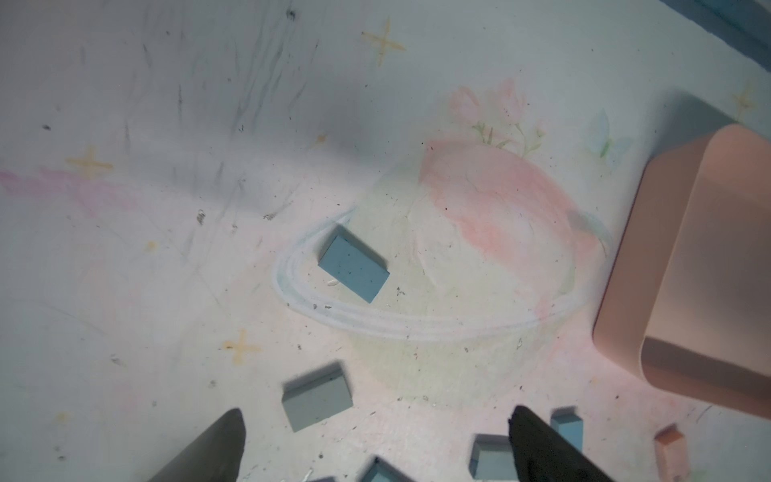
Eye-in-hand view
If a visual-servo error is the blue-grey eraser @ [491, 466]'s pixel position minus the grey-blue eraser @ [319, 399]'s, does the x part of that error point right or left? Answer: Right
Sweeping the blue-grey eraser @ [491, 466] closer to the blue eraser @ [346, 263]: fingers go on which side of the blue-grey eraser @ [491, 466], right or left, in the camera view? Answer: Right
